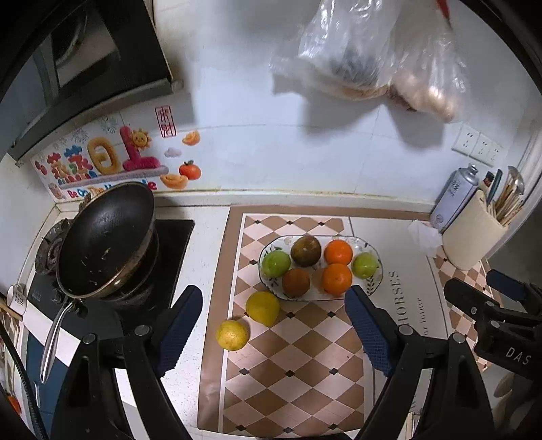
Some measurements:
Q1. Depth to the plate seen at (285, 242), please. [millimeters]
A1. That's 471 millimeters.

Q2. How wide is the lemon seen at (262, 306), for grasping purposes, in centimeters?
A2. About 6.0 centimeters, judging by the image.

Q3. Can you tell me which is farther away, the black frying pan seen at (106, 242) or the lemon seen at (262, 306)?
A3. The black frying pan, I'd say.

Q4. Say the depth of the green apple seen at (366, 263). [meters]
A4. The camera is 0.393 meters from the green apple seen at (366, 263).

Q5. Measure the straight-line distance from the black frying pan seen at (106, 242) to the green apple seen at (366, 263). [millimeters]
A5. Looks like 620 millimeters.

